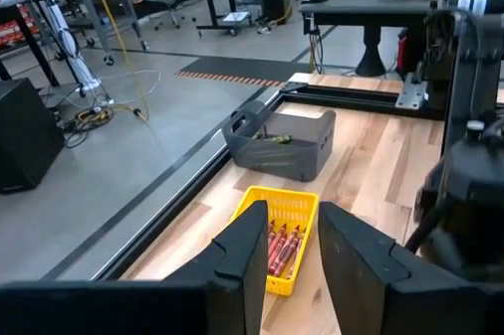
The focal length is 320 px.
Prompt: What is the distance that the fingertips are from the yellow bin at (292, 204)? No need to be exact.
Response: 397 mm.

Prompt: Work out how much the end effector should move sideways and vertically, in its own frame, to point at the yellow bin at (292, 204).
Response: Right: 31 mm, down: 182 mm.

